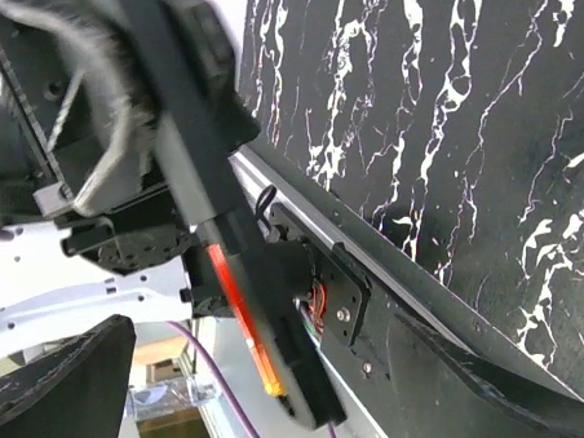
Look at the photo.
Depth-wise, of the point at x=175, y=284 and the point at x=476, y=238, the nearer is the point at x=476, y=238.
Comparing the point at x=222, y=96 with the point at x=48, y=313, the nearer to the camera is the point at x=222, y=96.
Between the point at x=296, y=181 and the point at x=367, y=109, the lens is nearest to the point at x=367, y=109.
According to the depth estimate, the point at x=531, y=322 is 31.9 cm from the camera.
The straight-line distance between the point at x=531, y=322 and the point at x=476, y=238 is 6.7 cm.
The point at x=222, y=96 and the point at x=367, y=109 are 35.9 cm apart.
